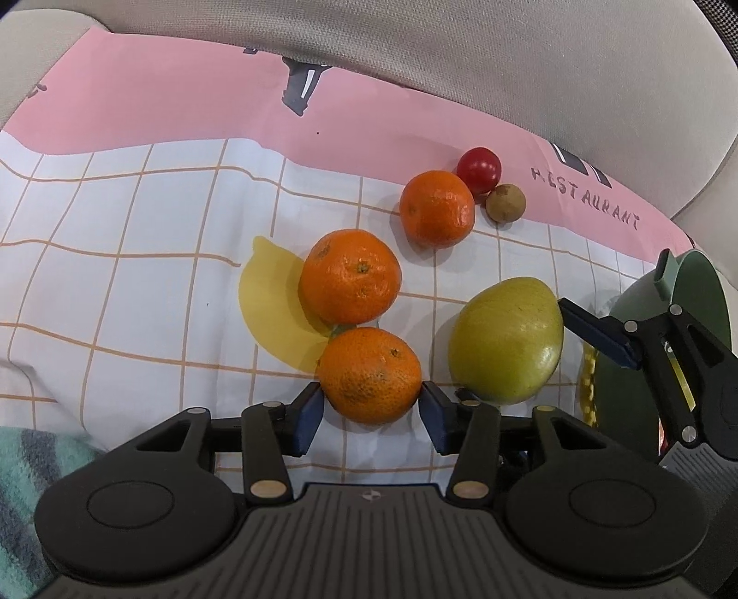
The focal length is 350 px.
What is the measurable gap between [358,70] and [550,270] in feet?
0.717

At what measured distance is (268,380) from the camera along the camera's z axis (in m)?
0.153

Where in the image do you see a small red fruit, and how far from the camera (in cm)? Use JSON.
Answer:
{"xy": [479, 168], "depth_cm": 20.1}

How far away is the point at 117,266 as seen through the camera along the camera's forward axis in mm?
135

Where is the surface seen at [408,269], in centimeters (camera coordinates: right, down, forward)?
(2.2, -2.1, 19.3)

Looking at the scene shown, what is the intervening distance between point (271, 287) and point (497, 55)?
0.853ft

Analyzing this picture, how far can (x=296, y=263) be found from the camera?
0.169 m

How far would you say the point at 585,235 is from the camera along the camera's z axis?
244 mm

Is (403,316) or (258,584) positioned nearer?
(258,584)

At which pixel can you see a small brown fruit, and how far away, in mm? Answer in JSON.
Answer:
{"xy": [506, 202], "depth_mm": 205}

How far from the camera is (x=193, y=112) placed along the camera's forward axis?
0.166 m

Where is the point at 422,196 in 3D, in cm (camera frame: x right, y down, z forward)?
(2.7, -5.6, 17.1)

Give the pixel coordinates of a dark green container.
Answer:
(701, 295)

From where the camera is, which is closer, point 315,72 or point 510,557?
point 510,557

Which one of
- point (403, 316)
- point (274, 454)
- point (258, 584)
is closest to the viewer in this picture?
point (258, 584)

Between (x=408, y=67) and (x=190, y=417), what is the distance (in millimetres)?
286

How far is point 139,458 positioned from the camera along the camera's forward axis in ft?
0.198

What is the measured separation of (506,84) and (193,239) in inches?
10.95

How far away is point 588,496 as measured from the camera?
50mm

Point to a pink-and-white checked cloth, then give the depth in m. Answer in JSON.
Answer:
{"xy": [138, 240], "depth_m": 0.140}

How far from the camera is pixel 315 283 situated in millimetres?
151
